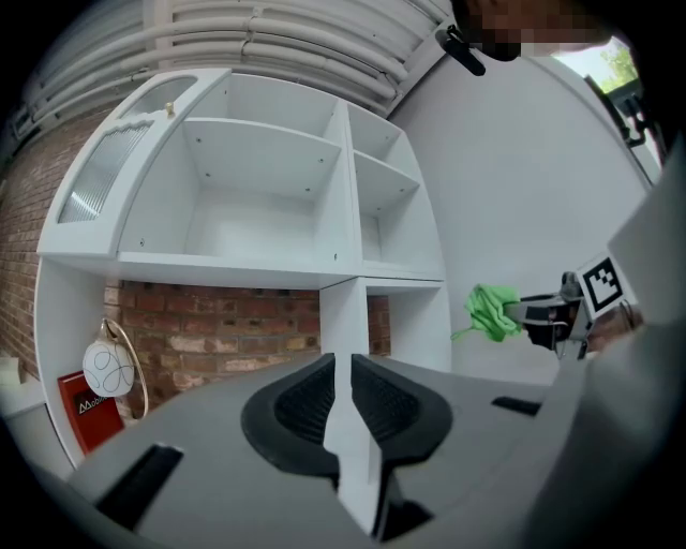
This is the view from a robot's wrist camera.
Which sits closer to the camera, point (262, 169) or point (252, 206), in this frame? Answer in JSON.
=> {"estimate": "point (262, 169)"}
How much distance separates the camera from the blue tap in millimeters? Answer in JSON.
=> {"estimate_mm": null}
